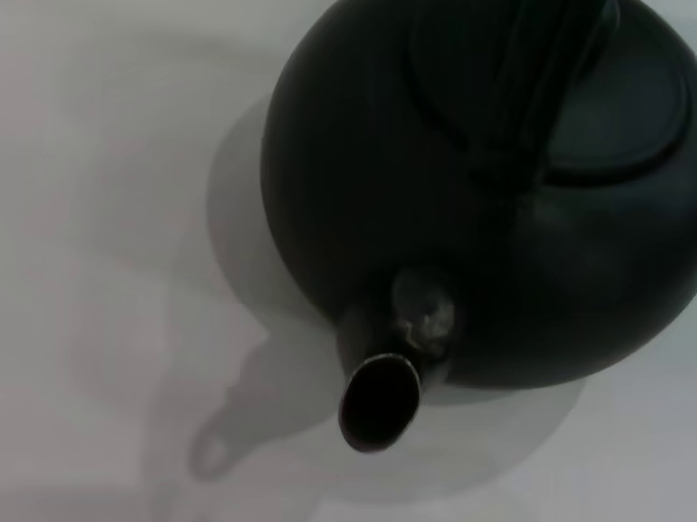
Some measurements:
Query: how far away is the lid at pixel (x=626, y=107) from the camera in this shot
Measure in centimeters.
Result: The z-distance from the camera to the lid at pixel (x=626, y=107) is 19.6 centimeters.
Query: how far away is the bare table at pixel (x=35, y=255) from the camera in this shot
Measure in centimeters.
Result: The z-distance from the camera to the bare table at pixel (x=35, y=255) is 25.8 centimeters.
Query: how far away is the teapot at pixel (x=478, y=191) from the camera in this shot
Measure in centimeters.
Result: The z-distance from the camera to the teapot at pixel (x=478, y=191) is 18.8 centimeters.
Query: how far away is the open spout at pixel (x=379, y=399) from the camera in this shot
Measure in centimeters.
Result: The z-distance from the camera to the open spout at pixel (x=379, y=399) is 15.6 centimeters.
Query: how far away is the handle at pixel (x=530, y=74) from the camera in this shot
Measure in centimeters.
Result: The z-distance from the camera to the handle at pixel (x=530, y=74) is 15.9 centimeters.
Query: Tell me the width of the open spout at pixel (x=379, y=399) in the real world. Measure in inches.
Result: The real-world width of the open spout at pixel (x=379, y=399) is close to 1.0 inches.
